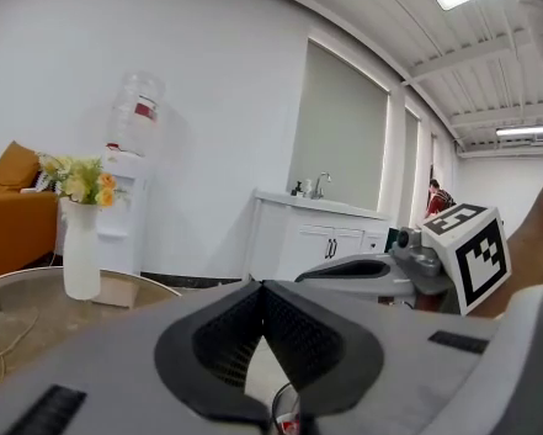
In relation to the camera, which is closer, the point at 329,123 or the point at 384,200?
the point at 329,123

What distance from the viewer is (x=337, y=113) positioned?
1.728 m

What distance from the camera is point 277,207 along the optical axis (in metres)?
1.106

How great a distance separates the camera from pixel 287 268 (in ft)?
3.368

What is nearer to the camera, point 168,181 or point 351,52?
point 168,181

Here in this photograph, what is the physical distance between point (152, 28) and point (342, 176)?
86.60 inches

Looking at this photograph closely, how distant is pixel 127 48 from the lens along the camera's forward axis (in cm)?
77.0

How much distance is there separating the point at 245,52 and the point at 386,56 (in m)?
1.876

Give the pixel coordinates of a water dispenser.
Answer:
(129, 168)

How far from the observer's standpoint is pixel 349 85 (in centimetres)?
175.9

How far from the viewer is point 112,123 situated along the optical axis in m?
0.711

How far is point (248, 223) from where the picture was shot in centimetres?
140.3

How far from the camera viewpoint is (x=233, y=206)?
133.1 centimetres

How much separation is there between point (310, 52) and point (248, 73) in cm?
92.6

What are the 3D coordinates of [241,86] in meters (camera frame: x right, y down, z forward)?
(-0.219, -0.986, 1.180)

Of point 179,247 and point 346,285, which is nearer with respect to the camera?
point 346,285

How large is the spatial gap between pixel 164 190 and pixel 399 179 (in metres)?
2.692

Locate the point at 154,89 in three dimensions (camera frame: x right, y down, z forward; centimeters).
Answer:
(-66.5, -70.6, 77.7)
